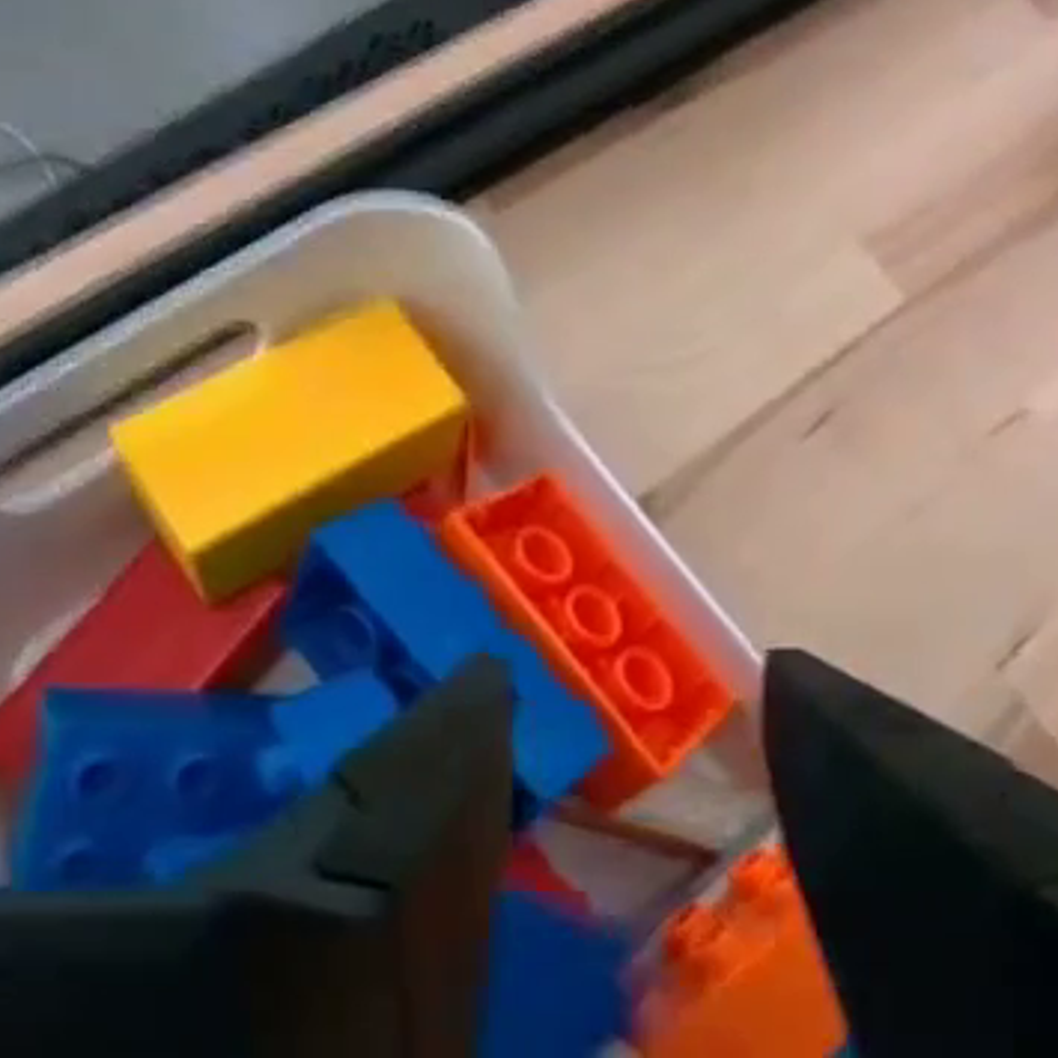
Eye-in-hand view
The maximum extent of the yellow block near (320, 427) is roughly 6.0 centimeters.
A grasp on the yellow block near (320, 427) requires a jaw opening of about 3.3 centimeters.
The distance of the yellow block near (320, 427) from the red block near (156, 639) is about 5.4 centimeters.
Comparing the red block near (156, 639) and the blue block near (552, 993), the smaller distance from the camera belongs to the blue block.
